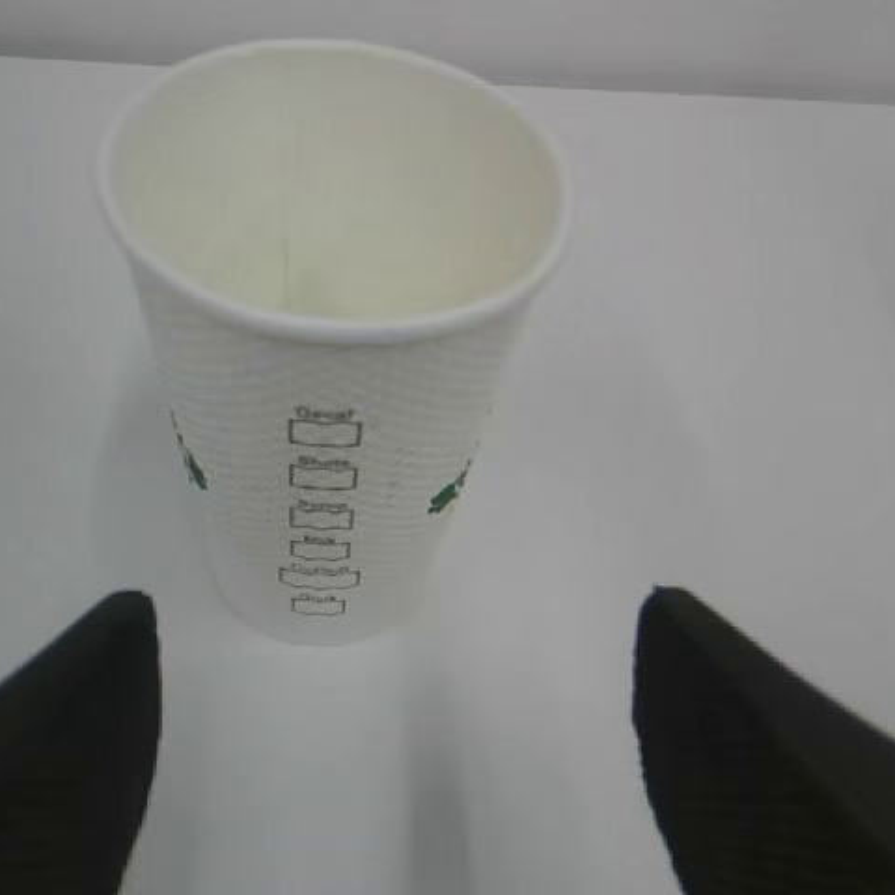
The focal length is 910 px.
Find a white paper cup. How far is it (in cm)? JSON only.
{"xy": [336, 215], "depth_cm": 21.5}
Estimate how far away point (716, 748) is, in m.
0.094
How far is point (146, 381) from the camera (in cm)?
28.8
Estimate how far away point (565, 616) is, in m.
0.240
